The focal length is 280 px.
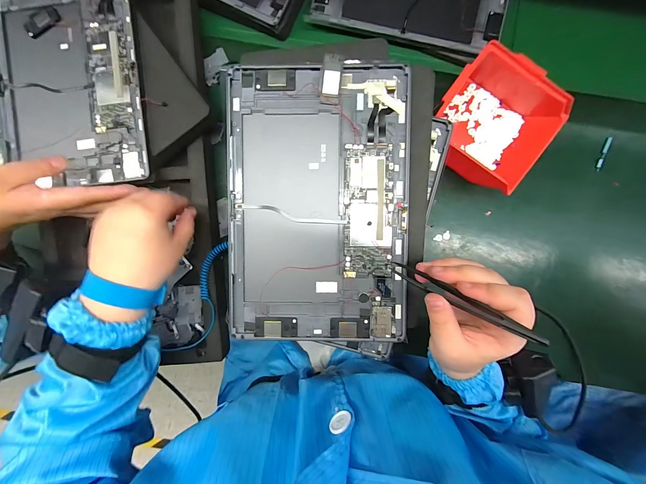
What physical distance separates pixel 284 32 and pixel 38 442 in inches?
19.58

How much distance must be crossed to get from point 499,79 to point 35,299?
55.5 cm

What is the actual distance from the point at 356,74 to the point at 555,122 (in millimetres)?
258

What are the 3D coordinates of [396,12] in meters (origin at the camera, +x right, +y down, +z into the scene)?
(0.099, -0.308, 0.369)

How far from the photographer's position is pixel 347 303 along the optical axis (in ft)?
0.872

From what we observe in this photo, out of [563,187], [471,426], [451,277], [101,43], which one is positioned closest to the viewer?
[451,277]

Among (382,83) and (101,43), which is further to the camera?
(101,43)

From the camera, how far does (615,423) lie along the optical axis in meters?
0.461

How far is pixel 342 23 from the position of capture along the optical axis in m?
0.369

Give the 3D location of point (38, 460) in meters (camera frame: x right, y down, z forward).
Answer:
(-0.224, 0.172, 0.217)

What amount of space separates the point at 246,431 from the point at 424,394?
0.174m

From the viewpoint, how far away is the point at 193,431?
0.800 ft

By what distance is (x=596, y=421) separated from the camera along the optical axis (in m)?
0.490

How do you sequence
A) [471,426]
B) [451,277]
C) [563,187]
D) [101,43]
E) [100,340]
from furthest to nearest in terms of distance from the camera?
[563,187]
[101,43]
[471,426]
[100,340]
[451,277]

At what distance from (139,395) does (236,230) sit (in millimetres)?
189

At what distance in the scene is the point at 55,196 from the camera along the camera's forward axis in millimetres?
274

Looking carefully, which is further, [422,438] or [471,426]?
[471,426]

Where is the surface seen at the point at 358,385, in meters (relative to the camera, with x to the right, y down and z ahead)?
(0.035, 0.142, 0.271)

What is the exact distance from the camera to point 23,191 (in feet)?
0.862

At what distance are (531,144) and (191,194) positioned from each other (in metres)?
0.430

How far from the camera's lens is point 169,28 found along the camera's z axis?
35.0 cm

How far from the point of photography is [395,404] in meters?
0.263

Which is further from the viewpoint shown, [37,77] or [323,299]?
[37,77]
